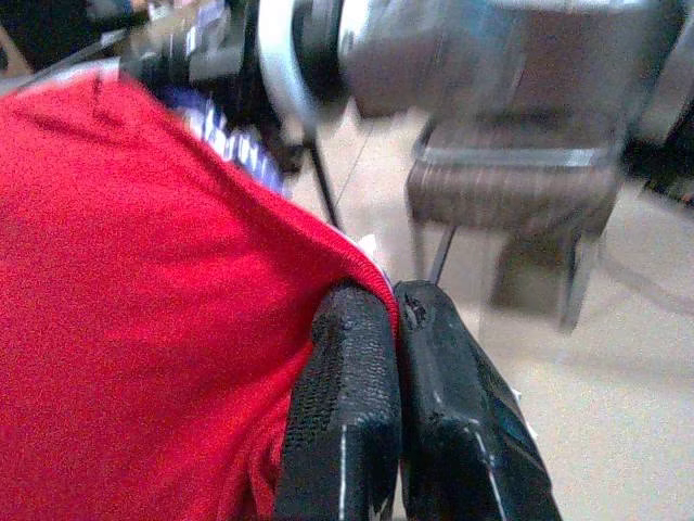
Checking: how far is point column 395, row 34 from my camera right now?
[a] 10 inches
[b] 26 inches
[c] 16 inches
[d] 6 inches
d
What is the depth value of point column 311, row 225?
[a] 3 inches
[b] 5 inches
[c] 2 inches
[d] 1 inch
a
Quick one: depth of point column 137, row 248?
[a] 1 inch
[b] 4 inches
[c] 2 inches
b
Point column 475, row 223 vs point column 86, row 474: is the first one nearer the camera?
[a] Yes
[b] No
b
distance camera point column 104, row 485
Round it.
3 inches
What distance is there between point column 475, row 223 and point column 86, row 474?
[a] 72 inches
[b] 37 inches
b
